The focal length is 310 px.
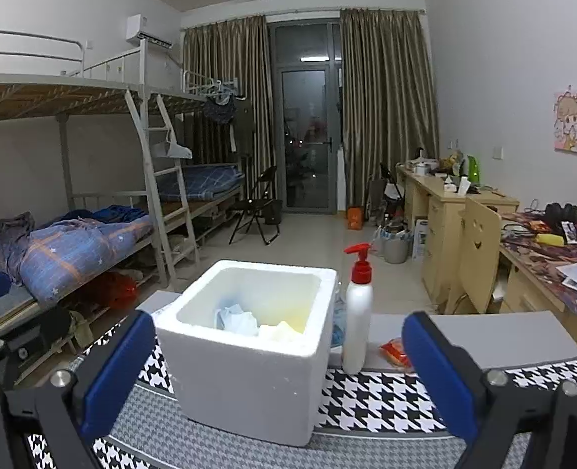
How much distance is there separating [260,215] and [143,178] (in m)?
1.413

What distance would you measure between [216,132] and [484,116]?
10.100 ft

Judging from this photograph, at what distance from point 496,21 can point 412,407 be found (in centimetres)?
232.7

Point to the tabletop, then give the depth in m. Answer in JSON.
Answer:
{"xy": [326, 460], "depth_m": 0.272}

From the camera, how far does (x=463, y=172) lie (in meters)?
2.408

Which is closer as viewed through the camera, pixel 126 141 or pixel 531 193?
pixel 531 193

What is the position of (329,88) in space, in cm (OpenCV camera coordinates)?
(52.1, -179.6, 347.0)

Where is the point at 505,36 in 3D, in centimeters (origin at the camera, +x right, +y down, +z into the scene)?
(143.2, -126.8, 129.5)

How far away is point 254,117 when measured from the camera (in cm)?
358.0

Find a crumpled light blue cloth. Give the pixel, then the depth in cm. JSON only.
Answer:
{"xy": [235, 318], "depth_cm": 37.3}

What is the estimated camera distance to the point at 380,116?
331.4 centimetres

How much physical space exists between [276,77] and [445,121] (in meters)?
2.133

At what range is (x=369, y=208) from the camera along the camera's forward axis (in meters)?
3.398

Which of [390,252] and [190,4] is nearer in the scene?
[390,252]

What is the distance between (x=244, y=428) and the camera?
30.0 centimetres

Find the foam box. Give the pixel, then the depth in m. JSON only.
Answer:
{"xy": [249, 380], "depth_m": 0.266}

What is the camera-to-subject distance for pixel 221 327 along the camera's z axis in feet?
1.273

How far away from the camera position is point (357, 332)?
1.265 ft

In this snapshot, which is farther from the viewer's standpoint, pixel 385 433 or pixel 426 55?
pixel 426 55

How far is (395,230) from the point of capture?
245.1cm
